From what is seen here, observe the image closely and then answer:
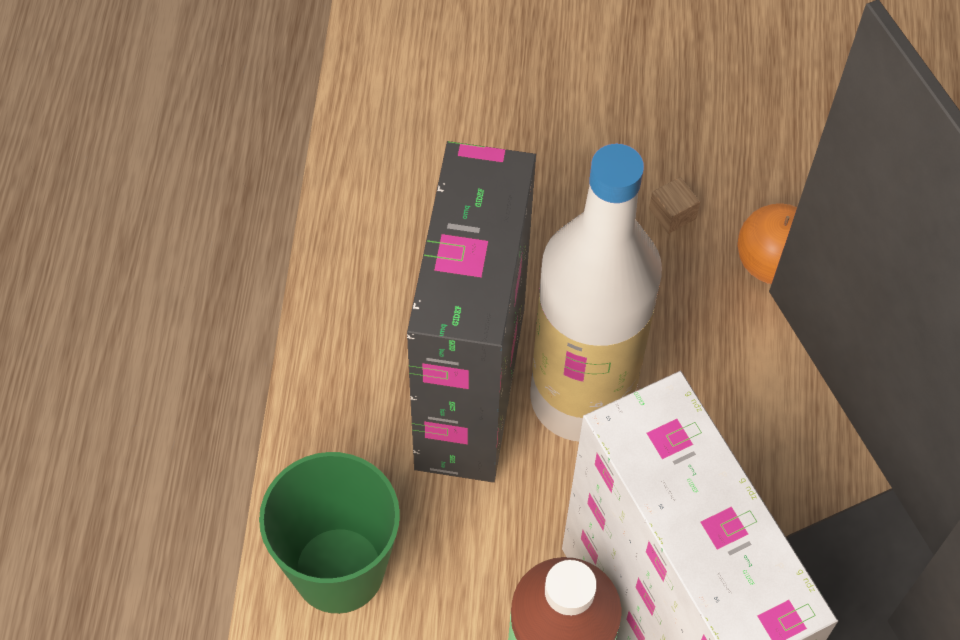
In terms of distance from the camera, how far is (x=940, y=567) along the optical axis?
1.025 meters

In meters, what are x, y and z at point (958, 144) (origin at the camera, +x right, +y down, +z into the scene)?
(0.248, -0.091, 0.871)

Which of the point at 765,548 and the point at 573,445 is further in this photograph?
the point at 573,445

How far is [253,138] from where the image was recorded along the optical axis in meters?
2.237

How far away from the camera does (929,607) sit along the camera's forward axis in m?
1.063

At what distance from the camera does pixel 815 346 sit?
3.754 ft

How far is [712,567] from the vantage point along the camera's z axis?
93.3cm

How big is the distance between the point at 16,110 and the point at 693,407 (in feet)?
4.966

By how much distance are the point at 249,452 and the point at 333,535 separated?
87.1cm

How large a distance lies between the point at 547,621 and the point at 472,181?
0.912 ft

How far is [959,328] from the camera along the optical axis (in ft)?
3.100

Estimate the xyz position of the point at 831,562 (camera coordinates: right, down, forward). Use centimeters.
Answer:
(24.2, 16.7, 115.7)

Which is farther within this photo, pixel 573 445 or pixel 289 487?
pixel 573 445

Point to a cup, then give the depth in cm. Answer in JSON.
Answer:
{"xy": [331, 528], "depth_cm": 116.8}

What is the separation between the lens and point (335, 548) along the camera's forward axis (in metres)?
1.163

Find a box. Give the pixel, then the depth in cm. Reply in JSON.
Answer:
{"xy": [469, 309], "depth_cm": 101.8}

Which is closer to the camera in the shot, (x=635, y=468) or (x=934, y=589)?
(x=635, y=468)

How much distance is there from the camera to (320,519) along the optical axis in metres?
1.154

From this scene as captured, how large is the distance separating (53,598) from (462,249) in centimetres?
107.6
